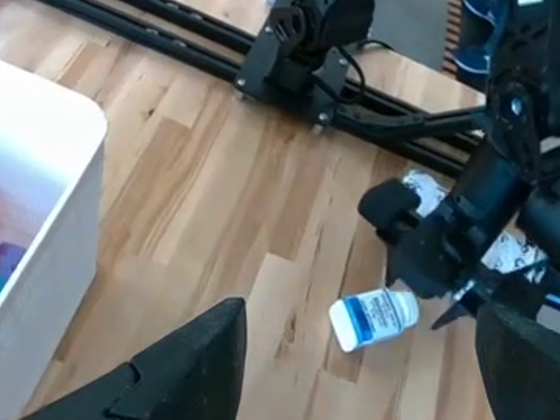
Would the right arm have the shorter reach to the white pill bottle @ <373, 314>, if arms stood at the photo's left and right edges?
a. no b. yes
b.
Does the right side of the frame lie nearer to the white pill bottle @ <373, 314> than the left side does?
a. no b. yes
b.
